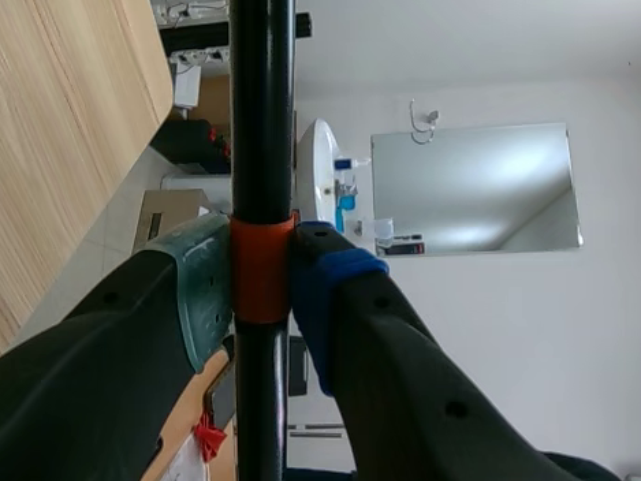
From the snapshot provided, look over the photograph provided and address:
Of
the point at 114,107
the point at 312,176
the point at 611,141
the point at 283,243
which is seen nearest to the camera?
the point at 283,243

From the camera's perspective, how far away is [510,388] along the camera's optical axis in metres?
2.293

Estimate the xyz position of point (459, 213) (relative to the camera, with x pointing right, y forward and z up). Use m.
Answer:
(0.637, 2.460, 0.123)

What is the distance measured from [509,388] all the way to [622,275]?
0.683m

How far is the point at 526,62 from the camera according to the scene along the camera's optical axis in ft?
7.488

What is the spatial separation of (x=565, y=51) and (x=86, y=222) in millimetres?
2239

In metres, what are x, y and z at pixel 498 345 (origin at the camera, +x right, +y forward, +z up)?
(0.765, 2.329, -0.450)

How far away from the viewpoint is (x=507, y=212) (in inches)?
95.42

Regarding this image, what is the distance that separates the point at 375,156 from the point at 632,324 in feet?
4.332

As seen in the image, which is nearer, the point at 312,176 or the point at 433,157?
the point at 312,176

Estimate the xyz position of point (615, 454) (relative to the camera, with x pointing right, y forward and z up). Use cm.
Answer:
(119.7, 219.2, -86.8)

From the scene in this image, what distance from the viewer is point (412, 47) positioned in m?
2.192

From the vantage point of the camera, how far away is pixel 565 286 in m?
2.318

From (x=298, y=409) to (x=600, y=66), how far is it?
1.938 m

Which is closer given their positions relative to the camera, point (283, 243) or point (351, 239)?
point (283, 243)

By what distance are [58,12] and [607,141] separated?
2.446 metres

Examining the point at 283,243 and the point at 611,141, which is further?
the point at 611,141

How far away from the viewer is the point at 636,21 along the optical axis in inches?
77.06

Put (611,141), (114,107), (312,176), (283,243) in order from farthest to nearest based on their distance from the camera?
(611,141), (312,176), (114,107), (283,243)

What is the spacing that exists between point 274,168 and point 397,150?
2.487 metres

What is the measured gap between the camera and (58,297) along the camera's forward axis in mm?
1595

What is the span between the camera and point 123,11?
54.9 cm

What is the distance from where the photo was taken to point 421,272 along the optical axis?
95.64 inches
